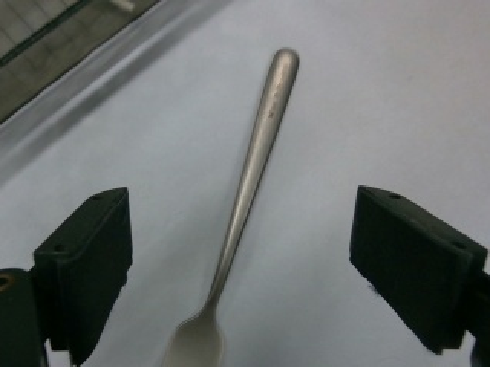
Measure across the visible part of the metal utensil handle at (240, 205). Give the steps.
True size: about 12.7 cm
Opposite edges: (210, 306), (289, 50)
Apparent size = sqrt((289 - 210)^2 + (306 - 50)^2) = 268 px
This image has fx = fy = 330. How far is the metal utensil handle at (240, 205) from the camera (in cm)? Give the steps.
Distance = focal length * true size / apparent size = 330 * 12.7 / 268 = 15.6 cm
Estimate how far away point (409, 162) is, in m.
0.160
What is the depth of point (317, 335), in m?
0.145
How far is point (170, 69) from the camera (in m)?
0.160
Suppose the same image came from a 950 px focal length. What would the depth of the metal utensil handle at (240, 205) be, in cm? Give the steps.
Distance = focal length * true size / apparent size = 950 * 12.7 / 268 = 45.0 cm
